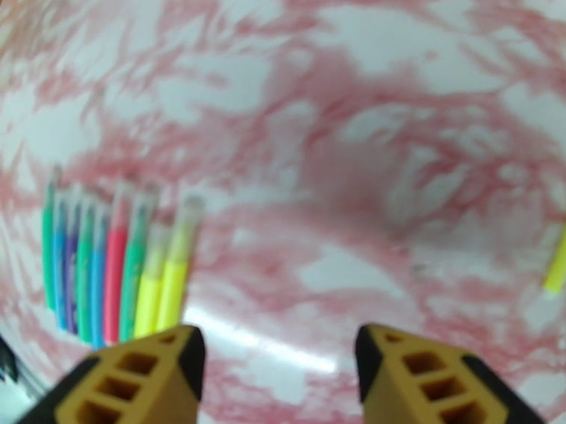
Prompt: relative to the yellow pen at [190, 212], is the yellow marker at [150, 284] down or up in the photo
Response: down

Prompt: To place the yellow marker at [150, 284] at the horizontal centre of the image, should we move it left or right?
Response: right

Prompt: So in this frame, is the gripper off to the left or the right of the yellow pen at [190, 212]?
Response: right

